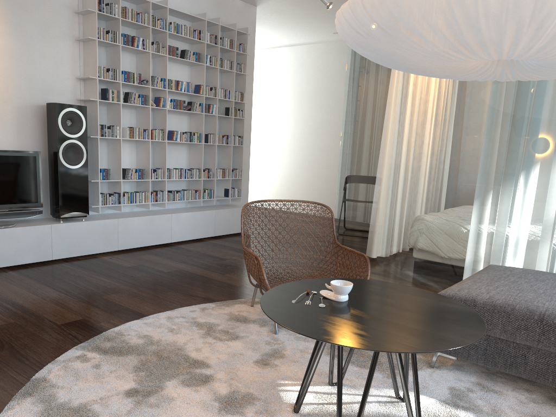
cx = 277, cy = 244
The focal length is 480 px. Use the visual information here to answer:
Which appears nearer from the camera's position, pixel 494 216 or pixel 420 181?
pixel 494 216

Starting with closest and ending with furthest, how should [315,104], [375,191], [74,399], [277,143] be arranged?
[74,399] < [375,191] < [315,104] < [277,143]

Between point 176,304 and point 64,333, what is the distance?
0.76 m

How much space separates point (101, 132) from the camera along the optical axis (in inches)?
174

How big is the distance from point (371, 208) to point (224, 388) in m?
2.17

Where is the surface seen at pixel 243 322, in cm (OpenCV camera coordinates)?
(-21, 47, 293)

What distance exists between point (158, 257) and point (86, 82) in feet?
5.69

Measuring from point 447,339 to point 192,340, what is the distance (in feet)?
4.85

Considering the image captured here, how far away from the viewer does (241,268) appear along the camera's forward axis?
4267 mm

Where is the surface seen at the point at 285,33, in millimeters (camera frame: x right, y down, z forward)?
(120, -3208, 7294)

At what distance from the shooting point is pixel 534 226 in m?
3.11

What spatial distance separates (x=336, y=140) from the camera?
7.70 metres

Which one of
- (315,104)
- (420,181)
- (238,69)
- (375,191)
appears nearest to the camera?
(420,181)

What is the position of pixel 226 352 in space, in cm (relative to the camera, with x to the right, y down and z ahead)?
(-27, 56, 249)

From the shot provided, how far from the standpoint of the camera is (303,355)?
2484 mm

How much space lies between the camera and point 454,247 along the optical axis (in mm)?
3449

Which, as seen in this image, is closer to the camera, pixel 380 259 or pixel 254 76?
pixel 380 259

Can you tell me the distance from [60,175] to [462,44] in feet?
11.2

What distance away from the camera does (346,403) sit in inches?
80.6

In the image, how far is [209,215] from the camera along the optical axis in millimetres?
5474

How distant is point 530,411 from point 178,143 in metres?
4.41

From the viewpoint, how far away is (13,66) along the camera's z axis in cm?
394

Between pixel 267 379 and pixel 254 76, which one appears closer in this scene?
pixel 267 379
